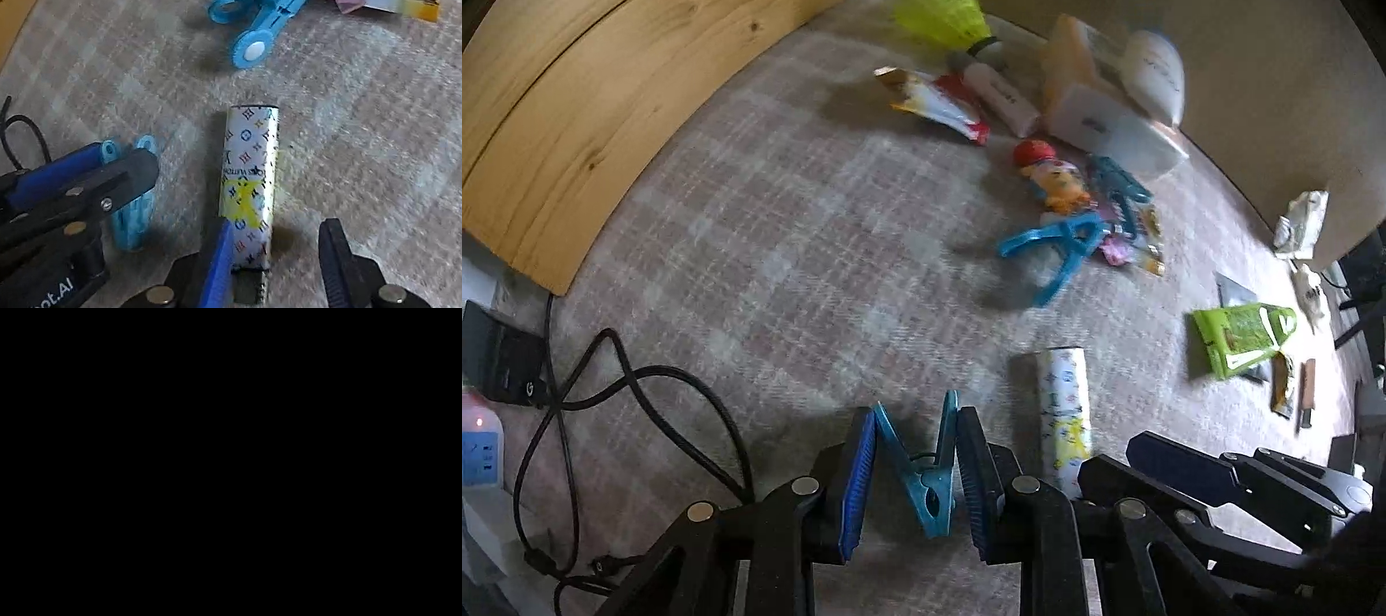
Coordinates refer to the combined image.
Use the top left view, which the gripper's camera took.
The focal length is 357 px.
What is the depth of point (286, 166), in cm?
14.4
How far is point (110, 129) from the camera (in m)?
0.176
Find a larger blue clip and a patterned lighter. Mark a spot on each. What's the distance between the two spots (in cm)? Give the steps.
Larger blue clip: at (266, 10), depth: about 13.7 cm
Patterned lighter: at (248, 184), depth: about 13.9 cm
Gap in the image plane: about 7.0 cm
Depth gap = 13.9 - 13.7 = 0.2 cm
Straight-line distance = sqrt(gap in the image plane^2 + depth gap^2) = sqrt(7.0^2 + 0.2^2) = 7.0 cm
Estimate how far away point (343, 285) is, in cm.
8.5
